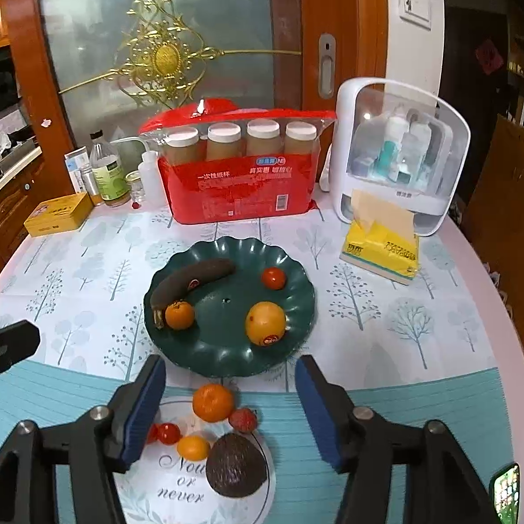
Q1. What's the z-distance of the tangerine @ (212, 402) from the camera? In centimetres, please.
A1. 26.9 cm or so.

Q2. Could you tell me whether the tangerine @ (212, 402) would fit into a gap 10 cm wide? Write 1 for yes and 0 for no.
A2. 1

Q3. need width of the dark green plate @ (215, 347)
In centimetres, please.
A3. It's about 23.5 cm across.

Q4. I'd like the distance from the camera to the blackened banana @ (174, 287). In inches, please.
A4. 14.8 in from the camera.

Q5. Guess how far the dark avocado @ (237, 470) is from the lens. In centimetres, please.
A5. Depth: 20.5 cm.

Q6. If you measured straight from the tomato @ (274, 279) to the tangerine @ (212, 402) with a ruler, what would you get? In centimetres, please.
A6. The distance is about 19.3 cm.

